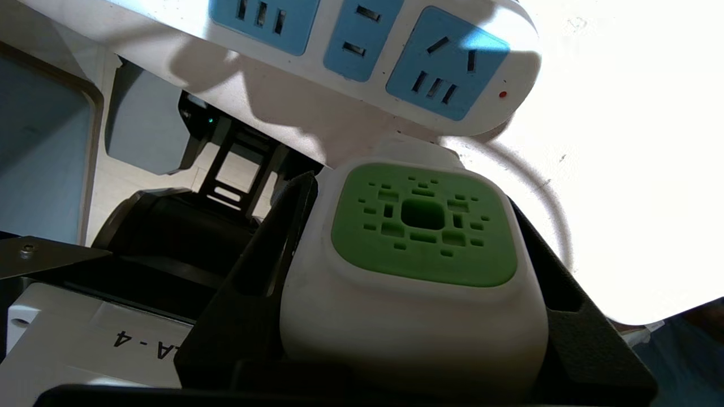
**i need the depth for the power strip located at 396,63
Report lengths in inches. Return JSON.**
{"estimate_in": 6}

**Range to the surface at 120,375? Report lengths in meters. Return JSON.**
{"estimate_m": 0.25}

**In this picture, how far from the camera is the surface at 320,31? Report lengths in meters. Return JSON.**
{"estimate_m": 0.14}

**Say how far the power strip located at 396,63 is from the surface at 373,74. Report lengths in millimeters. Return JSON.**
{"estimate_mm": 11}

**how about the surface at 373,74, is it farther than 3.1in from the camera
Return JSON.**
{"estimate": true}

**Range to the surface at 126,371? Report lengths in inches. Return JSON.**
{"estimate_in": 10}

